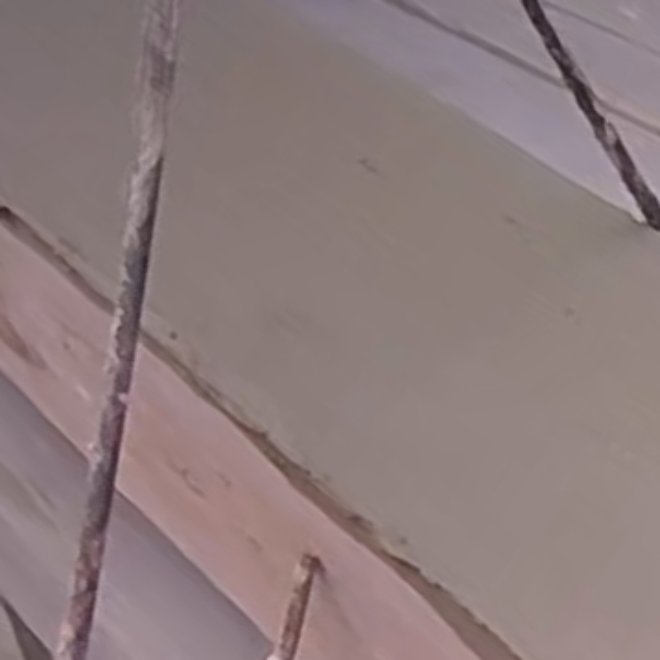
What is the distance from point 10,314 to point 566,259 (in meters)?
0.178

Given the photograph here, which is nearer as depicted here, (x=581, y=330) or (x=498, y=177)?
(x=581, y=330)

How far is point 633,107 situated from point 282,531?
0.721 m

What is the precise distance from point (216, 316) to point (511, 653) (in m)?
0.118

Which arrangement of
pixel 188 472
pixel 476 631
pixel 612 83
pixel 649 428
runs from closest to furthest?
pixel 476 631 → pixel 649 428 → pixel 188 472 → pixel 612 83

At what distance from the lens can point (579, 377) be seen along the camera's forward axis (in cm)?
32.8

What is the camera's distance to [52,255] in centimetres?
36.5

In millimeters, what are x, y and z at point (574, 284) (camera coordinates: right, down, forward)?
(69, -13, 356)

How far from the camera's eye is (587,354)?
334 millimetres

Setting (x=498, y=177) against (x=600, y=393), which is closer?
(x=600, y=393)

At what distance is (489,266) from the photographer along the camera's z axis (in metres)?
0.364

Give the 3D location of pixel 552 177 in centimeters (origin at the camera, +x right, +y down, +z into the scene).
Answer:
(6.8, -4.7, 39.0)

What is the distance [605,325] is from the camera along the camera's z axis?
1.127ft

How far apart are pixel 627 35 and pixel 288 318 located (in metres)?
0.830

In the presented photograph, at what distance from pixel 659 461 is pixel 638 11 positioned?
0.904 metres

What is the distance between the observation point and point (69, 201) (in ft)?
1.168

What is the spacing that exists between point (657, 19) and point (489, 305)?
868mm

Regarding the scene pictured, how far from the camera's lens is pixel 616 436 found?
12.45 inches

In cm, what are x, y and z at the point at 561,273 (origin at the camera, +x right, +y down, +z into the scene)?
(6.6, -1.6, 36.0)

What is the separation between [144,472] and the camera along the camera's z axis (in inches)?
15.49

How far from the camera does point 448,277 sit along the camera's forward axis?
0.364 m

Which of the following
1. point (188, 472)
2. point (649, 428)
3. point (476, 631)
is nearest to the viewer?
point (476, 631)
